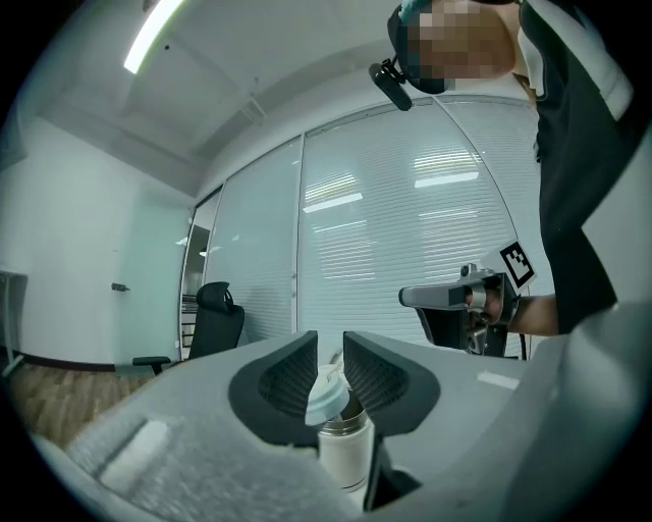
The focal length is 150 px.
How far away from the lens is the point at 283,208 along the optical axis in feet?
3.190

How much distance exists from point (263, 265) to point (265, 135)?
155.4 centimetres

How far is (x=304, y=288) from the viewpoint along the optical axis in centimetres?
78.6

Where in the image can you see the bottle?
(345, 450)

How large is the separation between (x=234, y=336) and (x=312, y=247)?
0.614 m

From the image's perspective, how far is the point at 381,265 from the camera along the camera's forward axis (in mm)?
663

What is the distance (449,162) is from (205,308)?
165.4 cm

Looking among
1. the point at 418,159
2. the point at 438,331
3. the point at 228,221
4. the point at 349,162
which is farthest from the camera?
the point at 228,221

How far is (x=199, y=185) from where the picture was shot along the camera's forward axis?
1.956m

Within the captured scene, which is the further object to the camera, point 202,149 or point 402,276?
point 202,149

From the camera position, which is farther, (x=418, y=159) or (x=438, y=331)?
(x=418, y=159)

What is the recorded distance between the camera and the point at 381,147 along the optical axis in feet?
2.623

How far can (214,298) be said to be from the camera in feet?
2.401

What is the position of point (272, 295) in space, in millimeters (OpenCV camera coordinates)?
(-329, 213, 854)

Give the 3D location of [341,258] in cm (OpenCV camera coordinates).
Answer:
(6.2, -0.1, 74.4)

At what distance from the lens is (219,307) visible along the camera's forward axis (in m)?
0.711

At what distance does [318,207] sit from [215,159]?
2597mm

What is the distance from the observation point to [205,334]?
71.6 centimetres
